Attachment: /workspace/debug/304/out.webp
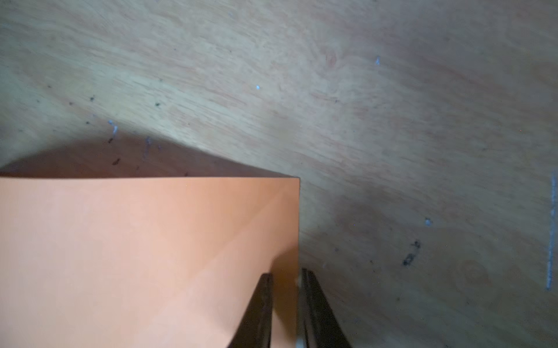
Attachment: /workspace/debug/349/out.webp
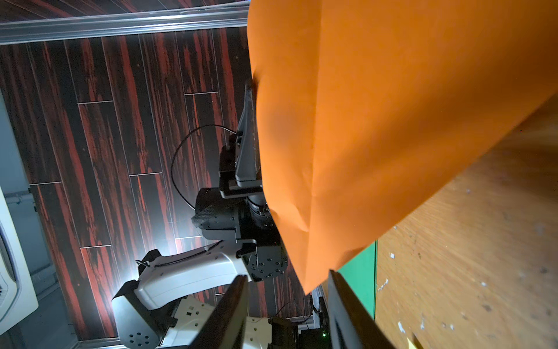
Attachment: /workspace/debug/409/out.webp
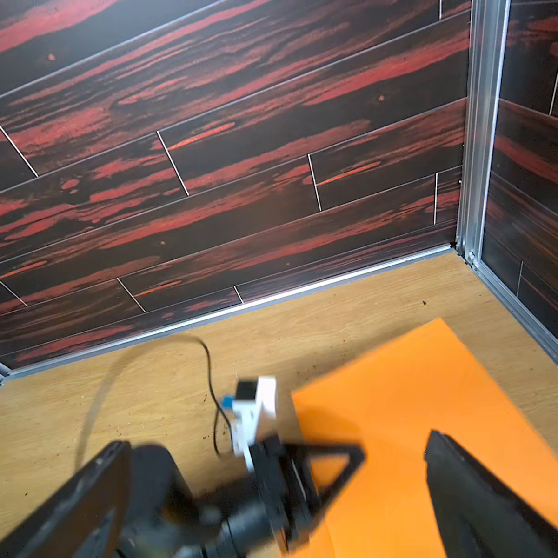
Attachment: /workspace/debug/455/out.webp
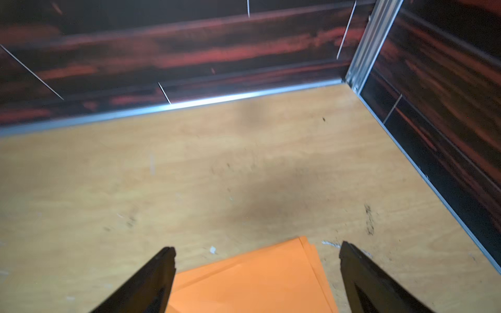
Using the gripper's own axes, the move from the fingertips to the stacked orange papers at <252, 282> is 0.3 cm to the left, 14.8 cm down and 7.0 cm forward.
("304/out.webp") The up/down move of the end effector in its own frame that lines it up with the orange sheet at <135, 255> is 1.1 cm up.
